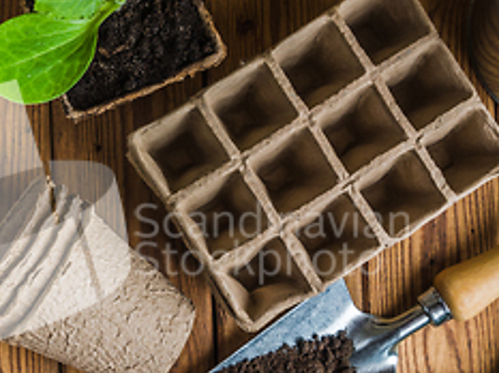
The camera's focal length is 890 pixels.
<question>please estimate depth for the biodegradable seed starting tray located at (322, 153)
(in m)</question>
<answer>0.472</answer>
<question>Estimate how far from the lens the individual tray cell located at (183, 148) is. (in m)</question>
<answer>0.514</answer>
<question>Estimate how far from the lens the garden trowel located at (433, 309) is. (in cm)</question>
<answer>51.3</answer>
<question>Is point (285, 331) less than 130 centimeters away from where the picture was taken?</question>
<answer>Yes</answer>
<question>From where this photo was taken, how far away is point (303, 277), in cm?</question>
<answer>47.1</answer>
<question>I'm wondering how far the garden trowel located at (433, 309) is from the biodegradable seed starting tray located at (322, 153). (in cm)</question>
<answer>12.1</answer>
